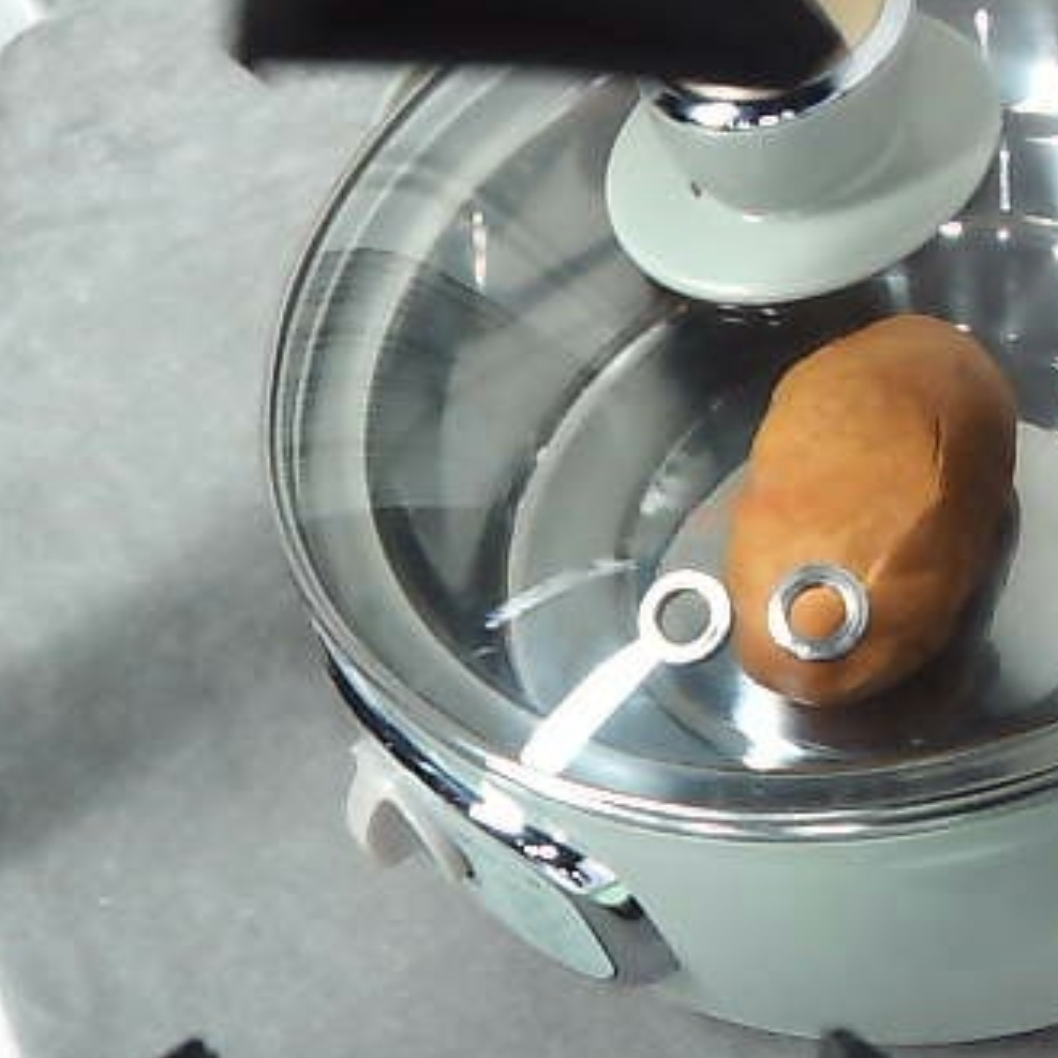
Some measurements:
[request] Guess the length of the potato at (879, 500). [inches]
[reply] About 3.5 in, I think.
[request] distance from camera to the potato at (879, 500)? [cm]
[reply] Roughly 30.0 cm from the viewpoint.
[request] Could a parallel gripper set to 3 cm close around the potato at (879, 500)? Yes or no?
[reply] No
